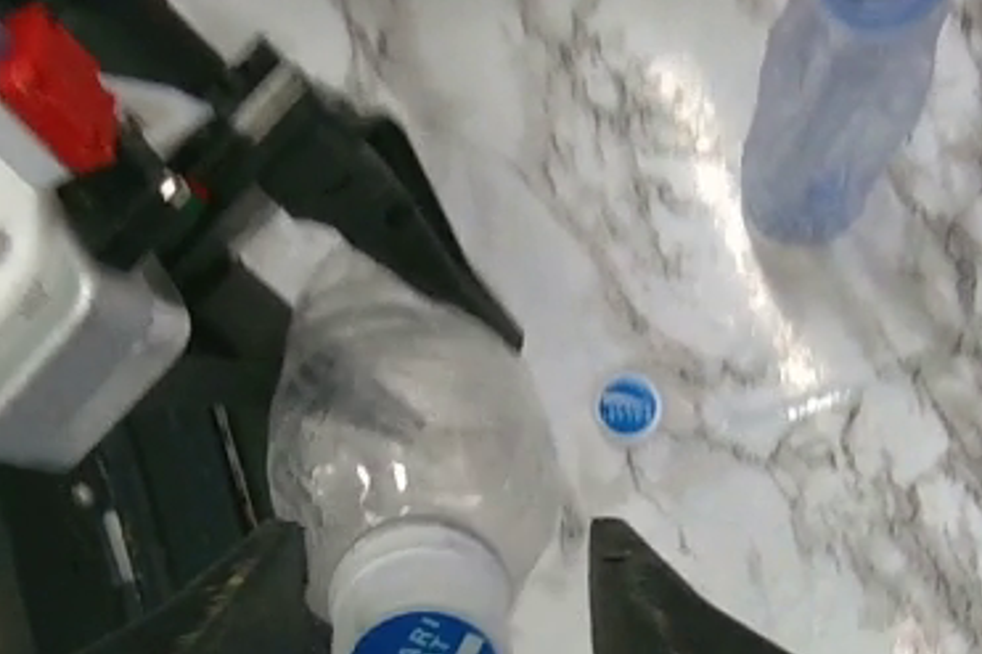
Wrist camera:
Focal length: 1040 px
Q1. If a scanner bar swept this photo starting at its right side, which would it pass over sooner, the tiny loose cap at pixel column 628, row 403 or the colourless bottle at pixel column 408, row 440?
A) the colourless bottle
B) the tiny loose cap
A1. B)

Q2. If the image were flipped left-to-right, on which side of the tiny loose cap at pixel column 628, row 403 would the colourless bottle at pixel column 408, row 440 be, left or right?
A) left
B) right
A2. B)

